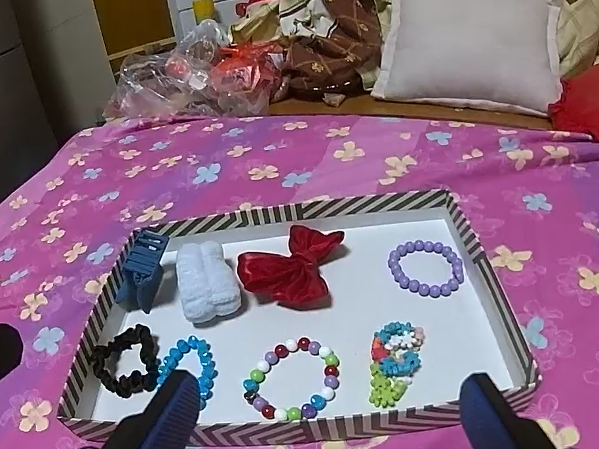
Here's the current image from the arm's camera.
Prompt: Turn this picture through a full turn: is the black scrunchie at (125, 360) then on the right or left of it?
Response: left

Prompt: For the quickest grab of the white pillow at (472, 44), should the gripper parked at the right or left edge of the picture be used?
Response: right

